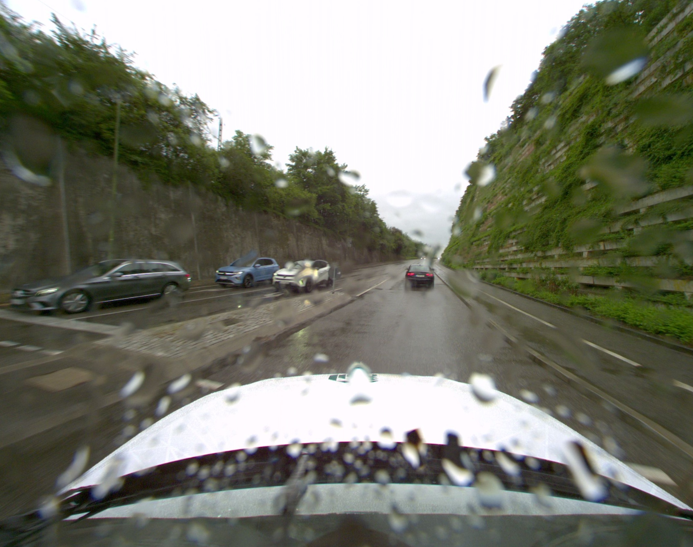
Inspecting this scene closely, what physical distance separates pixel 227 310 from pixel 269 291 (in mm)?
4602

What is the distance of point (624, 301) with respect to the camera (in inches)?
306

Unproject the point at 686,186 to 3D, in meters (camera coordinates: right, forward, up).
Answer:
(8.38, 7.18, 2.13)

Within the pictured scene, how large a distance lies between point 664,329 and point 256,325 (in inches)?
332

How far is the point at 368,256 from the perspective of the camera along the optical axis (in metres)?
52.5

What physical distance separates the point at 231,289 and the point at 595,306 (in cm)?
1359

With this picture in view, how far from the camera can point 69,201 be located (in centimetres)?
1139

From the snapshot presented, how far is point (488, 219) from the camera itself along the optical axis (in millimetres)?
32814

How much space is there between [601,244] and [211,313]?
12.7 metres

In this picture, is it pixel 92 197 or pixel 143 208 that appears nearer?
pixel 92 197

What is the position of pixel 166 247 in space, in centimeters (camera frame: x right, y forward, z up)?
(-920, 1514, 132)

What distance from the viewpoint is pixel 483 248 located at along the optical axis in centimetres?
2955

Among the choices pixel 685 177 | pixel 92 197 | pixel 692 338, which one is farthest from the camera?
pixel 92 197

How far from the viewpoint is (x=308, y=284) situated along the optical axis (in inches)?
560

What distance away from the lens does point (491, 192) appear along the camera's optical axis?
119ft

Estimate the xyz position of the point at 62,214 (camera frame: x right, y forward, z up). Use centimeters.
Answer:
(-1074, 1117, 222)

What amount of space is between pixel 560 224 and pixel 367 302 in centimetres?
971

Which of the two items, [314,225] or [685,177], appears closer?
[685,177]

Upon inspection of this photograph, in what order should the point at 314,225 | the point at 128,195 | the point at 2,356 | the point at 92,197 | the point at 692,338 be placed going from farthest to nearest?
the point at 314,225 > the point at 128,195 > the point at 92,197 > the point at 692,338 > the point at 2,356

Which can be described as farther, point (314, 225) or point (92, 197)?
point (314, 225)

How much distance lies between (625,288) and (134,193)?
763 inches

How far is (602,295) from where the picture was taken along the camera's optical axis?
29.0 feet

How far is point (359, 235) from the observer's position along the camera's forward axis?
2011 inches
